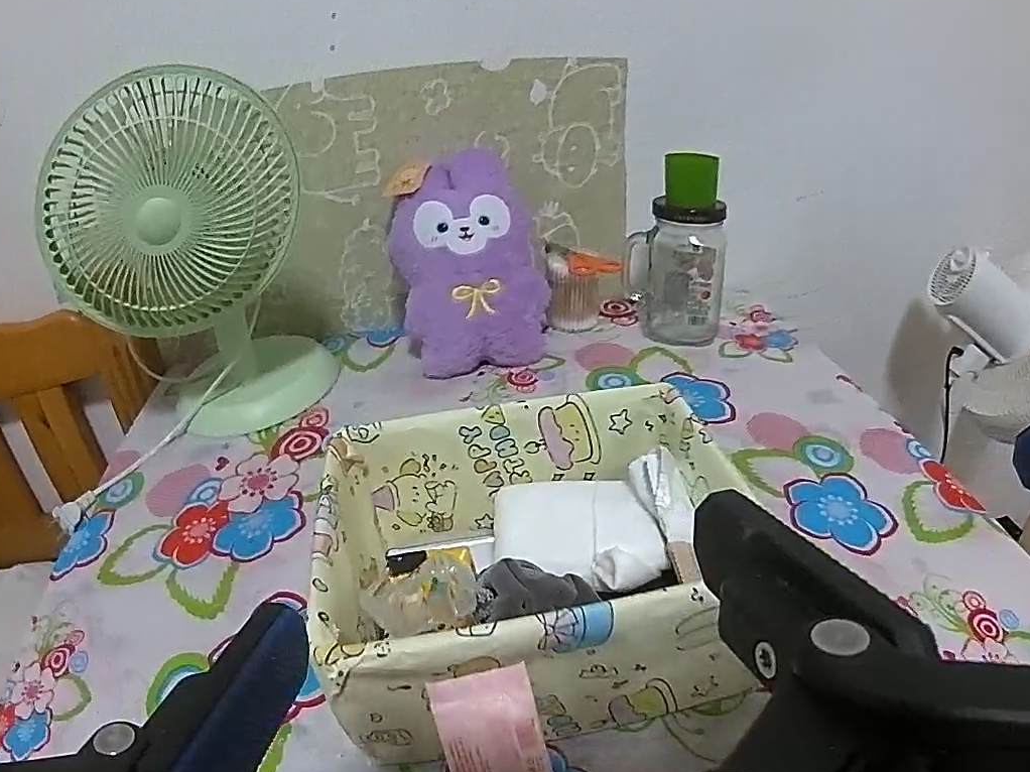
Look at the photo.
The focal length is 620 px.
Between the purple plush toy and the green fan, the greater distance from the camera belongs to the purple plush toy.
Between the pink packet and the yellow cartoon-print box, the greater distance from the camera belongs to the yellow cartoon-print box.
The purple plush toy is approximately 12.1 cm in width.
The distance from the purple plush toy @ (463, 235) to the yellow cartoon-print box @ (418, 481) is 28.8 cm.
